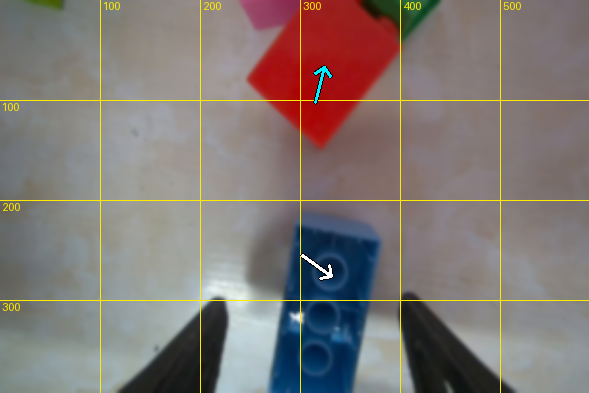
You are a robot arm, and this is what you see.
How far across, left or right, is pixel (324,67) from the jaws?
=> 0.003 m right.
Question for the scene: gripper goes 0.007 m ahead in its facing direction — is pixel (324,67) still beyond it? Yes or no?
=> Yes.
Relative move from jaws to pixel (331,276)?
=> 0.007 m right / 0.015 m up / 0.003 m forward.
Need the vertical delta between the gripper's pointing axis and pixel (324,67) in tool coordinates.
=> 0.084 m up.
